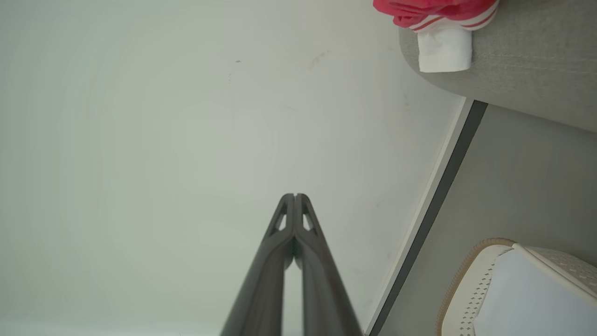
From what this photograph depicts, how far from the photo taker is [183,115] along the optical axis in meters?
0.494

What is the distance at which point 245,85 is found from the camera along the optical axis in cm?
47.3

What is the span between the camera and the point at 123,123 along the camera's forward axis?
49.5cm

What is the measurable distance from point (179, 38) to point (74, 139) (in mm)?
344

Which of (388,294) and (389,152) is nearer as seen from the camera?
(389,152)

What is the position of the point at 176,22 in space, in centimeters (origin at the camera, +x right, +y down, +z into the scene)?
(-22.9, -31.4, 42.3)

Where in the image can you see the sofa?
[513, 70]

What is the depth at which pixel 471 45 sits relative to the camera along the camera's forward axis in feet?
0.767

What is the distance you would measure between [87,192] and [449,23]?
2.568 ft

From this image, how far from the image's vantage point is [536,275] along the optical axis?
0.291 m

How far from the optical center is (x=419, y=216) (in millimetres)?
606

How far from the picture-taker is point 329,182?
1.861 feet

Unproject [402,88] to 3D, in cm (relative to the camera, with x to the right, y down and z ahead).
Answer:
(23.1, -21.1, 48.5)

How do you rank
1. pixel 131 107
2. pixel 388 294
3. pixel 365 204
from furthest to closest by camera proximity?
pixel 388 294 → pixel 365 204 → pixel 131 107

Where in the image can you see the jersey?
(434, 11)

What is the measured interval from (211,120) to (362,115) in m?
0.334

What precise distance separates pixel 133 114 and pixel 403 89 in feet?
1.933

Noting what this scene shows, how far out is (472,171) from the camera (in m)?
0.528

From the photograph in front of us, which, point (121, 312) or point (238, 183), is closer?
point (238, 183)
